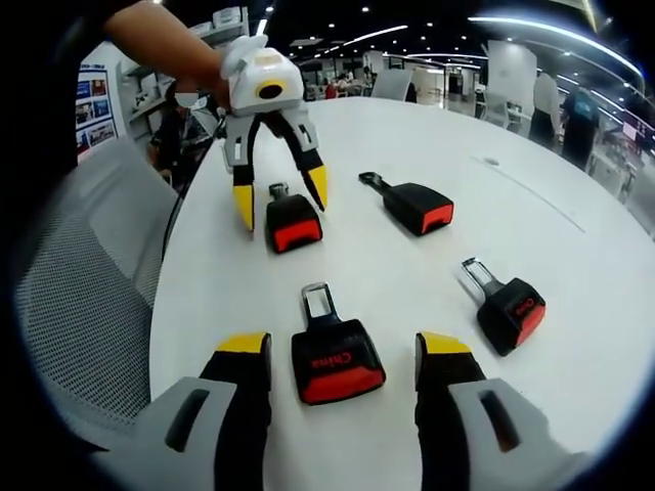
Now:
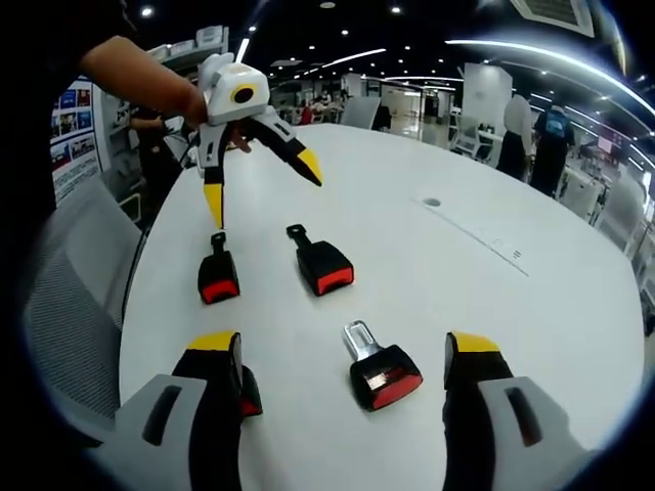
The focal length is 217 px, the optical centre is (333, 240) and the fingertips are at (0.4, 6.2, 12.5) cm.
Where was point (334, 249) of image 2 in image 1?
[426, 188]
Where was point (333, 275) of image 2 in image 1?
[434, 212]
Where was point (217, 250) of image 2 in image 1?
[279, 198]
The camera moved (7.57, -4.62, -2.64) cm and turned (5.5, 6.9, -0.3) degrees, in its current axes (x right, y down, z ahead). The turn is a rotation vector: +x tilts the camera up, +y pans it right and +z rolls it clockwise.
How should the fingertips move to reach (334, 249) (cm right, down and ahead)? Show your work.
Match in image 1: (426, 188)
Lens distortion: too large to triangulate
Depth ≈ 26.6 cm
Right of the camera = (x − centre x) × depth ÷ focal length = (334 − 333) × 26.6 ÷ 217 = 0.1 cm
Down from the camera = (y − centre y) × depth ÷ focal length = (249 − 240) × 26.6 ÷ 217 = 1.1 cm
Offset = (right, down, depth) − fingertips = (0.1, 1.1, 26.6) − (0.4, 6.2, 12.5) = (-0.3, -5.1, 14.1) cm
Would closing now pinch that exact spot? no
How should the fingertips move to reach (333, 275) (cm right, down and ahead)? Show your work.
Match in image 1: (434, 212)
Lens distortion: too large to triangulate
Depth ≈ 23.5 cm
Right of the camera = (x − centre x) × depth ÷ focal length = (333 − 333) × 23.5 ÷ 217 = 0.0 cm
Down from the camera = (y − centre y) × depth ÷ focal length = (275 − 240) × 23.5 ÷ 217 = 3.8 cm
Offset = (right, down, depth) − fingertips = (0.0, 3.8, 23.5) − (0.4, 6.2, 12.5) = (-0.4, -2.4, 11.0) cm
Would closing now pinch that exact spot? no
